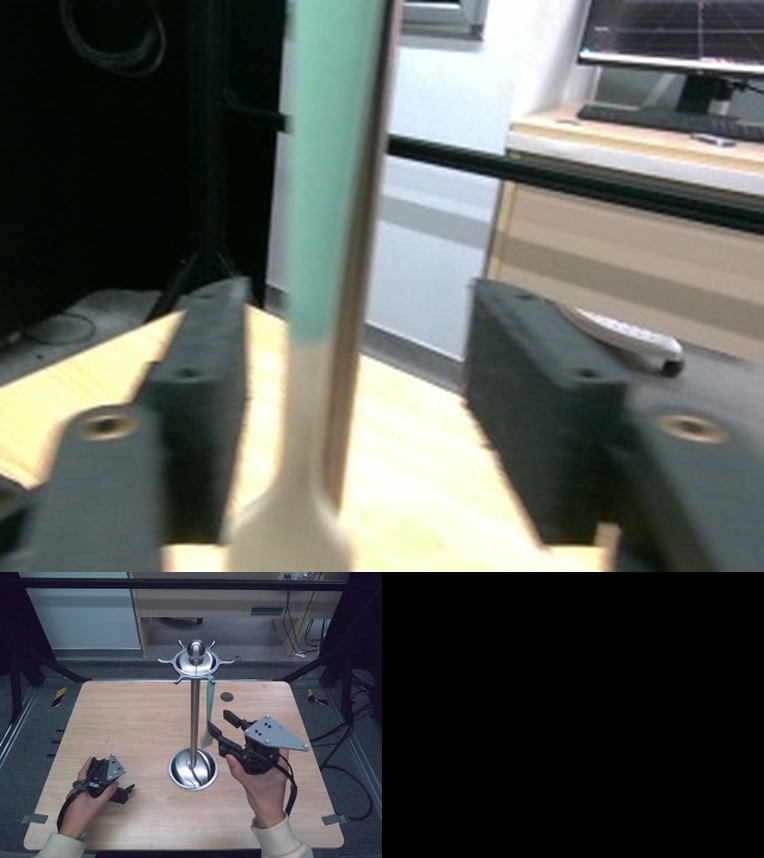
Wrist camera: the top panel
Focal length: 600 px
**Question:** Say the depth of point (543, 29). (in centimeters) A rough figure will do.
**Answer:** approx. 149 centimeters

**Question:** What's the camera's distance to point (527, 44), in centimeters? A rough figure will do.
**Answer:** approx. 143 centimeters

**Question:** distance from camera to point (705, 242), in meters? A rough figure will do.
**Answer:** approx. 1.38 meters

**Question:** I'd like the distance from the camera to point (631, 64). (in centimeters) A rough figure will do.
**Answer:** approx. 173 centimeters

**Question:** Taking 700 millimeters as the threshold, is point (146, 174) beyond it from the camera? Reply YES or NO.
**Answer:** YES

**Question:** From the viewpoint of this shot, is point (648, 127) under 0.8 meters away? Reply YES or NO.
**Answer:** NO

